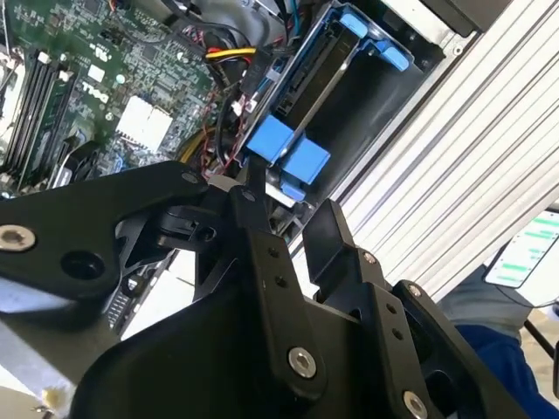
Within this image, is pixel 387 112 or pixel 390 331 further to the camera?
pixel 387 112

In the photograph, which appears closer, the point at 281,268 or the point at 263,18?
the point at 281,268

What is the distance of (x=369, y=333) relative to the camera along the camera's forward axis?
8.5 cm

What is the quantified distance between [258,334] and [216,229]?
0.142ft

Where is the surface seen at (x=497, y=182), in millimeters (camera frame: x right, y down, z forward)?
(263, -32, 412)

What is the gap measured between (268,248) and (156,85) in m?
0.307

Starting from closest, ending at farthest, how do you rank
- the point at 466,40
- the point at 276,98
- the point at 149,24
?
1. the point at 466,40
2. the point at 276,98
3. the point at 149,24

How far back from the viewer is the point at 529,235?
0.567 m

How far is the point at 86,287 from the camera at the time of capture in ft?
0.202

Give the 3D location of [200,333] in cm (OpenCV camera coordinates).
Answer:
(-1.6, 2.5, 6.9)

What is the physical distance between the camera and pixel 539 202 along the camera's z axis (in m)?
0.424

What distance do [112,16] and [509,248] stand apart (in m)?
0.654

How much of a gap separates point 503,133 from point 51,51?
1.560ft

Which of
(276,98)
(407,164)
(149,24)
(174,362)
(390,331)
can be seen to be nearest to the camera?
(174,362)

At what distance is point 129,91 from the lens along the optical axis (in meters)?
0.343

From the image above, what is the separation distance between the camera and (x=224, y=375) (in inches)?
2.50

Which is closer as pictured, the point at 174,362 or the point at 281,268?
the point at 174,362

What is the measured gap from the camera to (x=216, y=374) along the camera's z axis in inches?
2.49

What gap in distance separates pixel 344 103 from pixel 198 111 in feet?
0.484

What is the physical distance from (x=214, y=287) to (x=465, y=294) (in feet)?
3.113

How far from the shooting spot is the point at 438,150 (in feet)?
1.289

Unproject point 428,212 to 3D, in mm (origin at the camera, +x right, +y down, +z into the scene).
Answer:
(188, 5, 432)

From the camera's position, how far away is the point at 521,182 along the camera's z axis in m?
0.412
